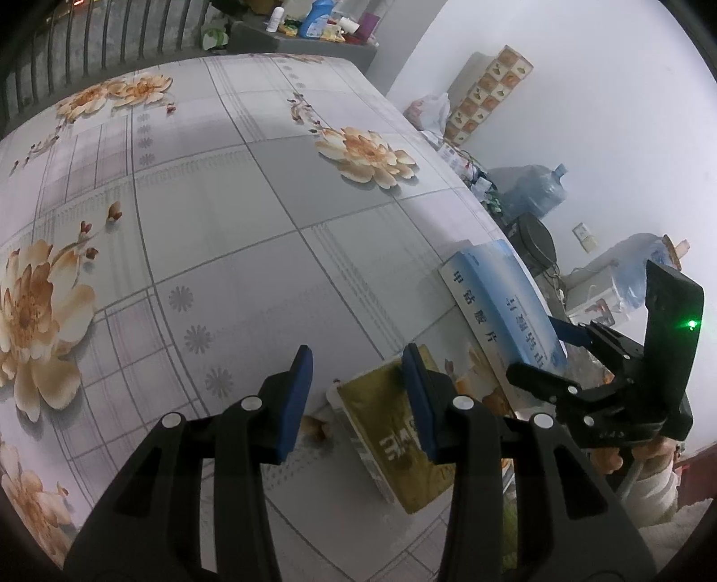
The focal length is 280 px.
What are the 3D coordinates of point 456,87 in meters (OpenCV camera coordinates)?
(0.579, -1.192, 1.273)

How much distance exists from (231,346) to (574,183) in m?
1.71

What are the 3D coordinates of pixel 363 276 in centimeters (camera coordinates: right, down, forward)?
(0.2, -0.6, 17.7)

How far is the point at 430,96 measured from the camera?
1.24m

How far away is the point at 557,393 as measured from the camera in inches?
4.99

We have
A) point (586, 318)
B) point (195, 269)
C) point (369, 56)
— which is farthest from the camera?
point (586, 318)

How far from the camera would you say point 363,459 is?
116 mm

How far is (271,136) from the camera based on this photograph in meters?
0.21

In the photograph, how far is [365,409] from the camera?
0.364 ft

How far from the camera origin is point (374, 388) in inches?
4.61

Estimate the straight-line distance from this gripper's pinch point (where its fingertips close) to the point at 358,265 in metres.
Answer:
0.07

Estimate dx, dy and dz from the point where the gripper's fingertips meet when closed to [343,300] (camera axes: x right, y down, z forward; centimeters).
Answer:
(-1.0, -2.5, 3.2)

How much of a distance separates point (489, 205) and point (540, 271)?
1.515 feet

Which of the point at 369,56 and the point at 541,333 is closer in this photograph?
the point at 541,333

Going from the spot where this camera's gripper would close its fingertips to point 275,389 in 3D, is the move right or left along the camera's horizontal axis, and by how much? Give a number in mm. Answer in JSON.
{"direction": "left", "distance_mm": 28}

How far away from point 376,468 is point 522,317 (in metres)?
0.15

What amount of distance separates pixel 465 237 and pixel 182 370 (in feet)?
0.82

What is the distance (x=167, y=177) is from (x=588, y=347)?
370 mm

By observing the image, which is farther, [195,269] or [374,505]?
[195,269]

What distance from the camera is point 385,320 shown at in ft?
0.55

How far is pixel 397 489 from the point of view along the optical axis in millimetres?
96

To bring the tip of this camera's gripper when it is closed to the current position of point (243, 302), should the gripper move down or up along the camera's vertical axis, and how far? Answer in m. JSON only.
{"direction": "up", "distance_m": 0.025}

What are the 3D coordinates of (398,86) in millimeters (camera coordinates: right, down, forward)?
(188, -980, 1094)

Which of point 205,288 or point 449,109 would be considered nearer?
point 205,288

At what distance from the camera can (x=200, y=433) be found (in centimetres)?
6.4

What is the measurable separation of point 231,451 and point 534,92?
5.780 feet

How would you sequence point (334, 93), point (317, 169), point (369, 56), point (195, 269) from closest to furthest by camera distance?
point (195, 269)
point (317, 169)
point (334, 93)
point (369, 56)
